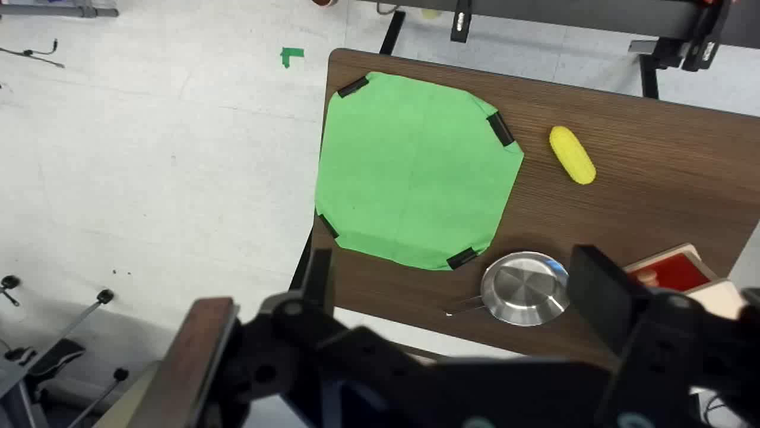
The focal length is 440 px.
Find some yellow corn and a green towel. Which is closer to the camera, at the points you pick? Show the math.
Yellow corn: at (572, 154), depth ≈ 57.4 cm
Green towel: at (415, 173), depth ≈ 66.2 cm
Comparison: 57.4 < 66.2
Closer: yellow corn
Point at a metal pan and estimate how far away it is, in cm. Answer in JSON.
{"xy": [525, 288], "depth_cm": 68.4}
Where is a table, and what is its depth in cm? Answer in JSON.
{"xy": [670, 190], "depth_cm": 59.2}
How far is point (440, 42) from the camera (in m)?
1.23
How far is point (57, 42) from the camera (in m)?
1.51
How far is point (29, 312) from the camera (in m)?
2.13
